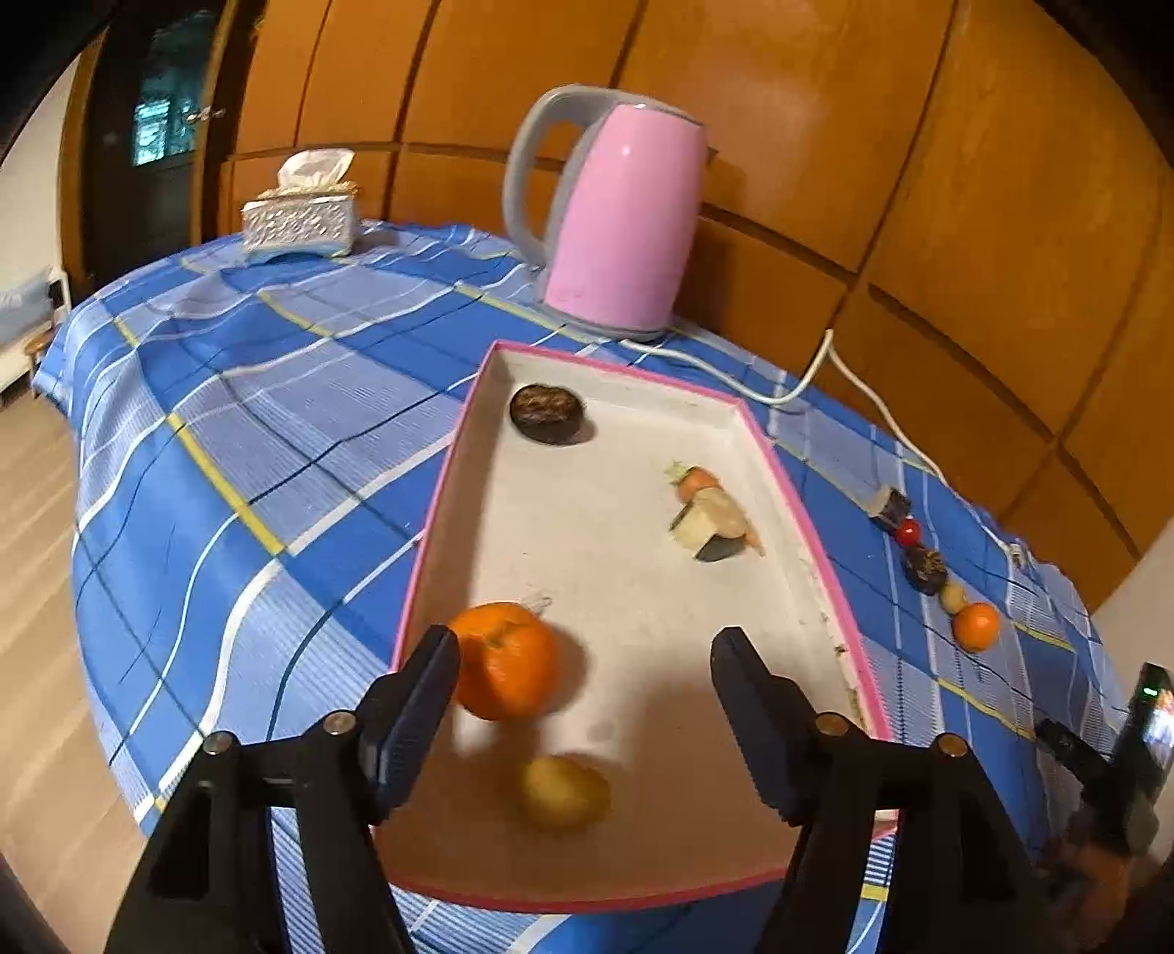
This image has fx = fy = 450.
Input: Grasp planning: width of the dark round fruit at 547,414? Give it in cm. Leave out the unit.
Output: 4.4
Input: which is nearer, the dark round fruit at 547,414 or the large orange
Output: large orange
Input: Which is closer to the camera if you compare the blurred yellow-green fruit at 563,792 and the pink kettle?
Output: blurred yellow-green fruit
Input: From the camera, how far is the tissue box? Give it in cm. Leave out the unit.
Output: 39.5
